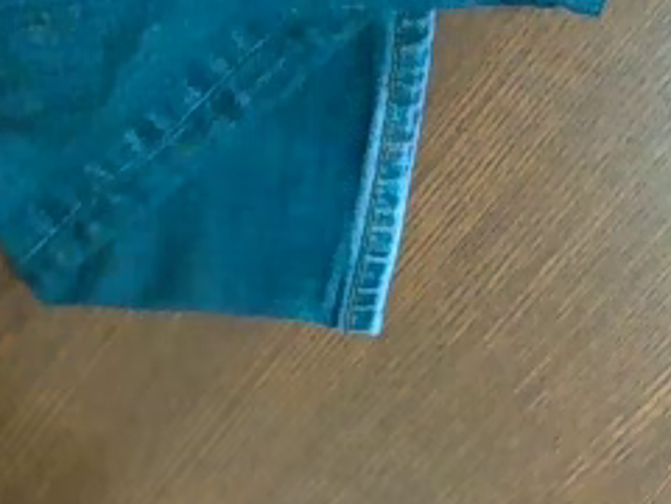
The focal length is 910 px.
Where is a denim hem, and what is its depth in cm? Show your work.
Position in the image: (412, 26)
Endpoints: (358, 332), (419, 15)
Span in the image = sqrt((419 - 358)^2 + (332 - 15)^2) = 323 px
True span ≈ 10.2 cm
Distance = focal length * true span / span in the image = 910 * 10.2 / 323 = 28.7 cm
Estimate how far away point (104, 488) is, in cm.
31.2
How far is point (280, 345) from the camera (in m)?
0.303
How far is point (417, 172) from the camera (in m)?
0.293
